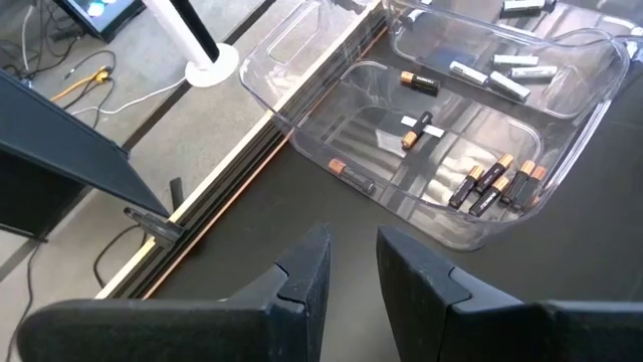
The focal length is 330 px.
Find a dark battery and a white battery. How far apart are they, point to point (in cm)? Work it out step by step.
Dark battery: at (356, 180), depth ≈ 31.6 cm
White battery: at (458, 68), depth ≈ 35.0 cm
Difference across the image ≈ 16.7 cm
Depth difference = 35.0 - 31.6 = 3.4 cm
Straight-line distance = √(difference across the image² + depth difference²) = √(16.7² + 3.4²) = 17.0 cm
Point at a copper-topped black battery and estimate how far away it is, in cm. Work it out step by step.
Location: (496, 170)
Opposite edges: (476, 191), (511, 156)
Span in pixels = √((511 - 476)² + (191 - 156)²) = 49 px
Real span ≈ 4.5 cm
Depth = focal length × real span / span in pixels = 330 × 4.5 / 49 = 30.3 cm
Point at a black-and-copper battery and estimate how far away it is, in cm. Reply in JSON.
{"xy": [465, 187], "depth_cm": 29.8}
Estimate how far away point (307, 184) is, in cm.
34.4
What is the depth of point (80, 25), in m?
2.059
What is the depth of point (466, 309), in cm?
5.6
